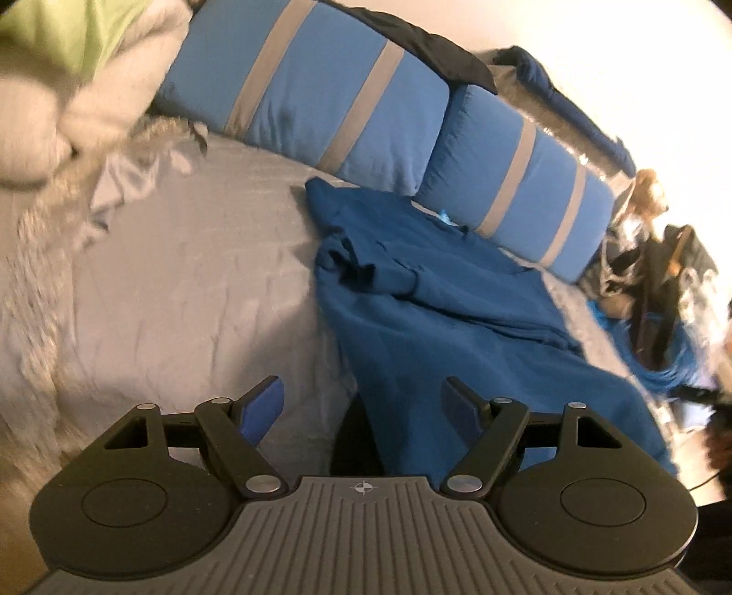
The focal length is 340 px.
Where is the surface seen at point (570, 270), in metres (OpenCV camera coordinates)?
(0.574, -0.101, 0.821)

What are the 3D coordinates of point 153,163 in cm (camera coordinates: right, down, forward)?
(-26.1, -17.6, 33.1)

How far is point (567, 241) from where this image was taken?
770mm

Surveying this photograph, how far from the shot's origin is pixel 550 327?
48.5 centimetres

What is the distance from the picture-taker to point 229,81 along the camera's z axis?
0.46m

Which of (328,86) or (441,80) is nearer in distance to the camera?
(328,86)

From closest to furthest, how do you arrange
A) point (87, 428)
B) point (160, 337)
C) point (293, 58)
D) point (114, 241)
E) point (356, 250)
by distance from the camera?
point (87, 428) → point (160, 337) → point (114, 241) → point (356, 250) → point (293, 58)

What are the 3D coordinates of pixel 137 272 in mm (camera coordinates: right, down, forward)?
(-202, -30, 252)

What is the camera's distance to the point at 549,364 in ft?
1.35

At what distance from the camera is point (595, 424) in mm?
75

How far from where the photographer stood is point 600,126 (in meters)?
0.67

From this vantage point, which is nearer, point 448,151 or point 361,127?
point 361,127

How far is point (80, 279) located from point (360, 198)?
1.443 ft

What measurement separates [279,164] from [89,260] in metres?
0.41

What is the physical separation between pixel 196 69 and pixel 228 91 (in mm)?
75

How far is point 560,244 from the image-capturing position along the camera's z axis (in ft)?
2.53

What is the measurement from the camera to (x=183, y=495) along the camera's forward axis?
5.1 cm

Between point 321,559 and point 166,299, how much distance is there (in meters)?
0.27

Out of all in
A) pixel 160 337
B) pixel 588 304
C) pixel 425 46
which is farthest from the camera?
pixel 588 304

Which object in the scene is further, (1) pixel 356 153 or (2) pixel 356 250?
(1) pixel 356 153

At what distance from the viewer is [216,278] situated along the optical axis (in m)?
0.29

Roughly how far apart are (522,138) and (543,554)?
2.677 ft
